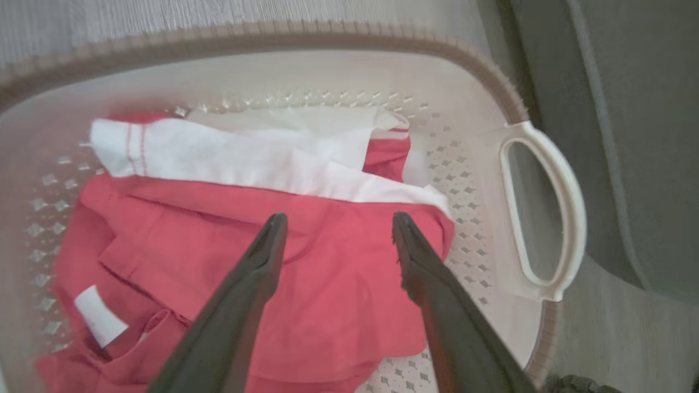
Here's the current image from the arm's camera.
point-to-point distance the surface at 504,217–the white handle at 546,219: 26.7 centimeters.
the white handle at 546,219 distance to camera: 38.8 centimeters.
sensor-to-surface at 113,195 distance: 15.3 centimeters.
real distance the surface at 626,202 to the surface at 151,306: 40.5 centimeters.
